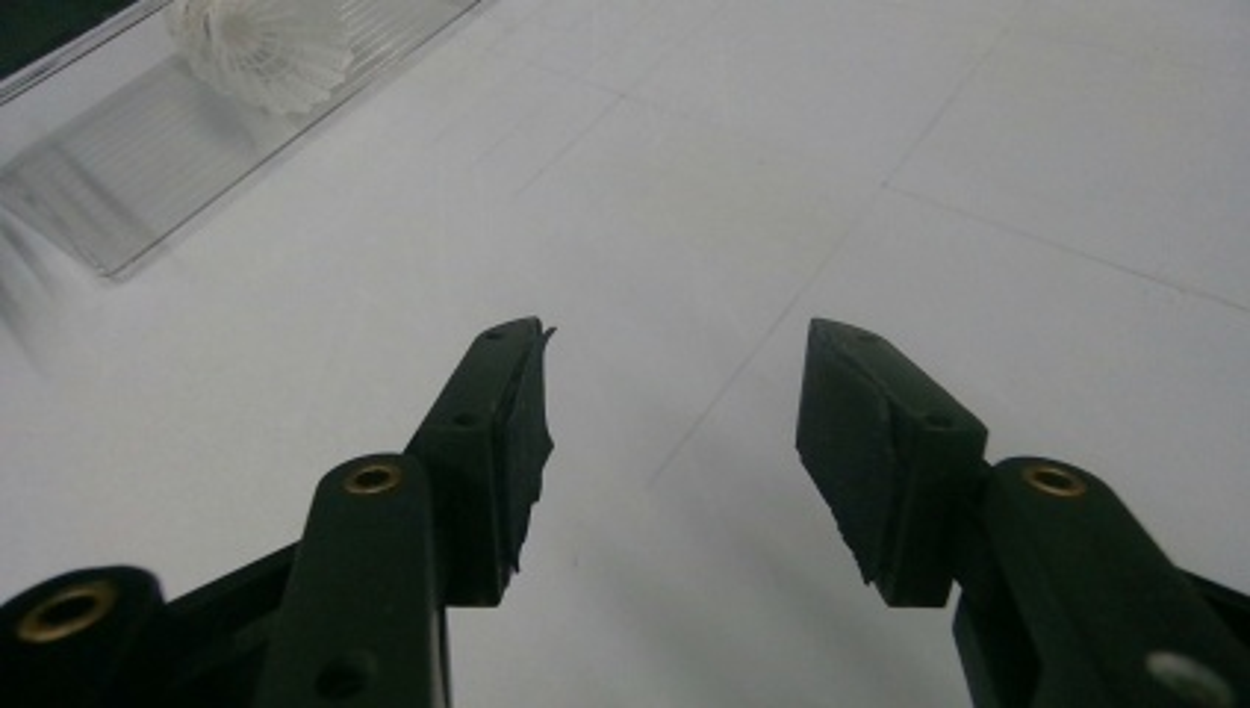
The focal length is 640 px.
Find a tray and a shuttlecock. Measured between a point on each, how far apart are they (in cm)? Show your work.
Tray: pixel (134, 178), depth ≈ 31.4 cm
Shuttlecock: pixel (266, 51), depth ≈ 32.1 cm
Difference in the image plane ≈ 9.0 cm
Depth difference = 32.1 − 31.4 = 0.7 cm
Distance = √(difference in the image plane² + depth difference²) = √(9.0² + 0.7²) = 9.0 cm
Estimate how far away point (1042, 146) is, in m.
0.221
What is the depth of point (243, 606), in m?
0.065
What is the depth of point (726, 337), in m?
0.202
